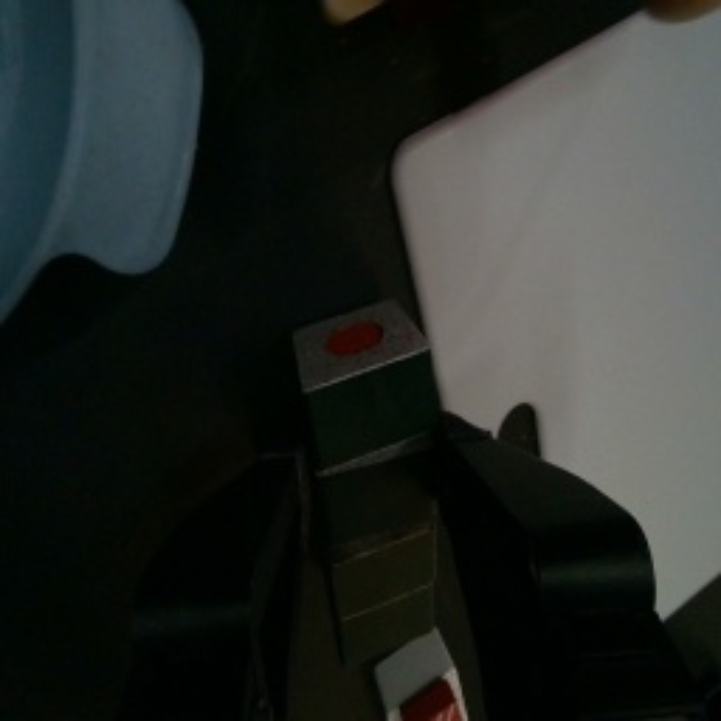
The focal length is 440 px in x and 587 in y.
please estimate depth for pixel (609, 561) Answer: 7.2 centimeters
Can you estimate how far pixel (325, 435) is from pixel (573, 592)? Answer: 6.8 centimeters
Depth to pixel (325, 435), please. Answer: 12.1 centimeters
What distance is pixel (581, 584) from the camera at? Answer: 7.1 centimeters
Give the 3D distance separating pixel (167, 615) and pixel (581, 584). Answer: 6.6 centimeters
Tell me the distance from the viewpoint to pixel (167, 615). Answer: 6.9 centimeters
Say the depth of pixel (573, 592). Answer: 7.1 centimeters
